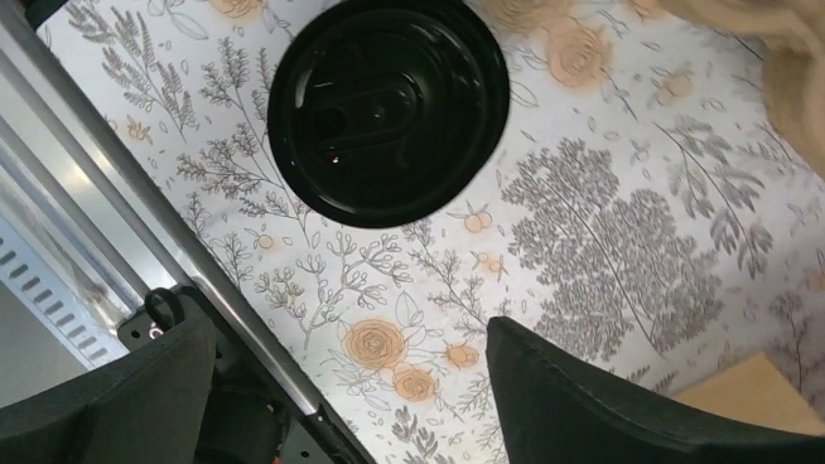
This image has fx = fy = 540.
grip width for the black round lid	95 mm.
the black round lid z-depth	215 mm.
